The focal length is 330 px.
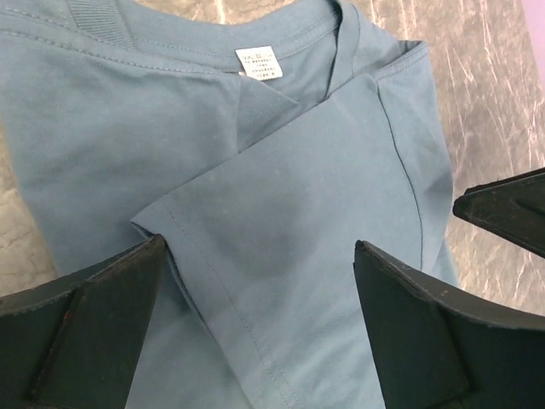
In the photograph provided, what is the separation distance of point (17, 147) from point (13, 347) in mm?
108

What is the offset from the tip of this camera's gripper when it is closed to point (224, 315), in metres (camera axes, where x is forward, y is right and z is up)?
(0.037, -0.020, -0.043)

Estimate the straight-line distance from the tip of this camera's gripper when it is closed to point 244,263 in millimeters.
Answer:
49

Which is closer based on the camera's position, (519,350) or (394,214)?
(519,350)

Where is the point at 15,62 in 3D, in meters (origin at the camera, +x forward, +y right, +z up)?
(0.140, -0.109, 0.061)

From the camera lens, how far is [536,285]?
42.7 centimetres

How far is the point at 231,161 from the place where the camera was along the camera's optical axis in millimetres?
194

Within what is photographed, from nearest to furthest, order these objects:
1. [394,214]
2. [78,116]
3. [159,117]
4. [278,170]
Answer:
[78,116] → [159,117] → [278,170] → [394,214]

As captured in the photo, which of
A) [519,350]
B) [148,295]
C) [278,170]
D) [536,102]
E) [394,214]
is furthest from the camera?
[536,102]

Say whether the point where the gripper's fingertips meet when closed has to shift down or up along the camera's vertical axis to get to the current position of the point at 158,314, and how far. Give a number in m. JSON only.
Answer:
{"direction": "down", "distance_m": 0.036}

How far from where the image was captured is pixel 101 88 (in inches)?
6.23

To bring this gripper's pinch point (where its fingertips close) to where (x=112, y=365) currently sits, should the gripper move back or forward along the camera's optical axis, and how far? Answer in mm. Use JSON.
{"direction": "back", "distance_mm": 47}

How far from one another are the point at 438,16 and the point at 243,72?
25.2cm

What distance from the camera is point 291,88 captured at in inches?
8.78

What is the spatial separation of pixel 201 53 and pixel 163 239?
108 millimetres

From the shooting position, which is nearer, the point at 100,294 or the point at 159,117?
the point at 100,294

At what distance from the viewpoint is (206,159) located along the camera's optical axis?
0.610ft

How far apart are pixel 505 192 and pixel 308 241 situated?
0.122 m

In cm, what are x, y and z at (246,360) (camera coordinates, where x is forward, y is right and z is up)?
(19.1, -1.4, -8.9)

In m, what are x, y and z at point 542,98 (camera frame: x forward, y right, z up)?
(0.478, 0.393, 0.157)

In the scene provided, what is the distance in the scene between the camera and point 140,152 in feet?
0.547

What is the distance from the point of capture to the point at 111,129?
0.523 feet

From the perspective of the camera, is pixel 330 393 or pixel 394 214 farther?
pixel 394 214

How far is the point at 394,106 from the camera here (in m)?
0.283

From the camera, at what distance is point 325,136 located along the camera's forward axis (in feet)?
0.775

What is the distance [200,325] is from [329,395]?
11.0 cm

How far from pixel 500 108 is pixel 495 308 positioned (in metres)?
0.419
